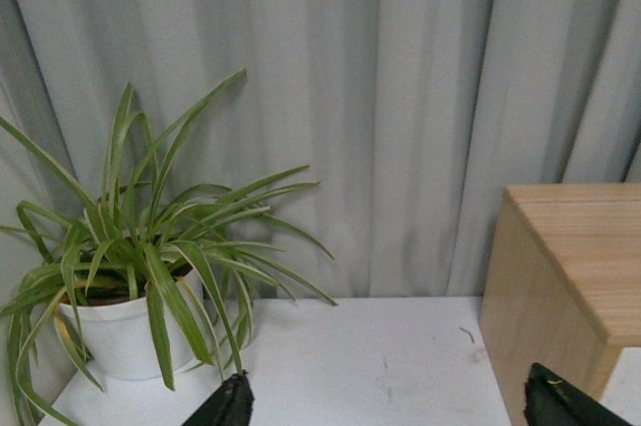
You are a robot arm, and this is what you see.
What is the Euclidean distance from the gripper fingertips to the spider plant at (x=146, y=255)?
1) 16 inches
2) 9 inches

1

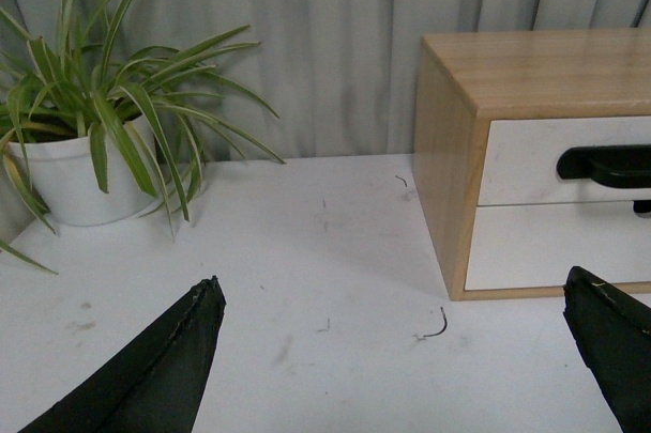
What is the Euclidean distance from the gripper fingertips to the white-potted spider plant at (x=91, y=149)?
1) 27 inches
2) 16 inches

2

